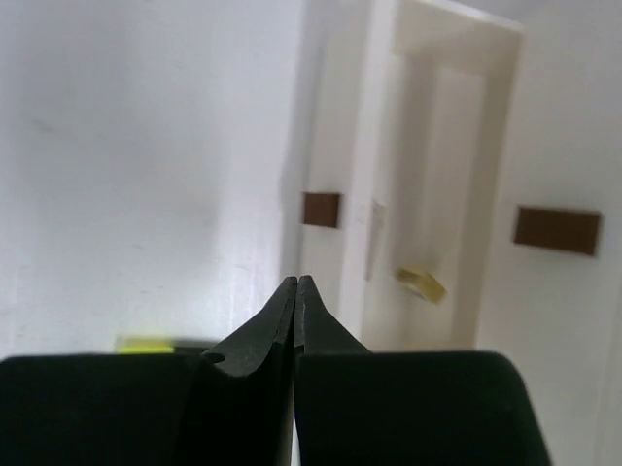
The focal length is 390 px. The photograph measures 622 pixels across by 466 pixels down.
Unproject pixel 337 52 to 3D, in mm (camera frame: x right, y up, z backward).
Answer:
(17, 123, -256)

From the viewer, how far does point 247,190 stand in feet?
0.851

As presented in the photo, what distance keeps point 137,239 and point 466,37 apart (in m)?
0.248

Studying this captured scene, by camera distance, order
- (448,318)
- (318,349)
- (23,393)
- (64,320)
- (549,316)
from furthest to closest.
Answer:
(448,318) → (64,320) → (549,316) → (318,349) → (23,393)

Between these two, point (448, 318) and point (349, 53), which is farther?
point (448, 318)

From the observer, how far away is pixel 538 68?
22.1 cm

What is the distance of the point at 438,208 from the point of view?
0.301 meters

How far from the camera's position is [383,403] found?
31mm

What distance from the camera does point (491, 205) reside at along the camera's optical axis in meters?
0.255

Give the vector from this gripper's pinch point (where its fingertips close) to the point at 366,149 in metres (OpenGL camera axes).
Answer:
(0.033, 0.064, -0.048)

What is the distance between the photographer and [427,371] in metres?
0.033

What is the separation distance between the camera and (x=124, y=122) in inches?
9.07

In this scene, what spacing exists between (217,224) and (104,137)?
84 millimetres

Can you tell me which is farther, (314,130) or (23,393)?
(314,130)

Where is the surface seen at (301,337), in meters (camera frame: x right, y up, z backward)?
(-0.003, -0.023, -0.087)

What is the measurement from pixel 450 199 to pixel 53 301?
275 millimetres

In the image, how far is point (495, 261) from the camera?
0.244 meters

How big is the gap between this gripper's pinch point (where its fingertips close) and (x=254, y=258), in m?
0.122

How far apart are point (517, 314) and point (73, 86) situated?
293 mm

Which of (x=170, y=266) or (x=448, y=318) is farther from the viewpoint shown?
(x=448, y=318)

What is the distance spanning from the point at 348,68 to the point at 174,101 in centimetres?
11.0

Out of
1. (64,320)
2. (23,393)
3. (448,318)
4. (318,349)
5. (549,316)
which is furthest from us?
(448,318)

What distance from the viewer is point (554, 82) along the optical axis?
211 mm

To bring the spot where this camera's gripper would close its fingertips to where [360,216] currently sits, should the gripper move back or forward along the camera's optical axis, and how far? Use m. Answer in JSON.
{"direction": "forward", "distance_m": 0.051}

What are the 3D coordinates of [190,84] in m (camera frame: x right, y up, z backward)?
(-0.077, 0.095, -0.240)

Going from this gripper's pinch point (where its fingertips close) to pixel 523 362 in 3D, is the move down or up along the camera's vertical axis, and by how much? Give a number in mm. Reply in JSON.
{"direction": "down", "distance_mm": 55}

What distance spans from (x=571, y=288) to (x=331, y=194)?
0.134 metres
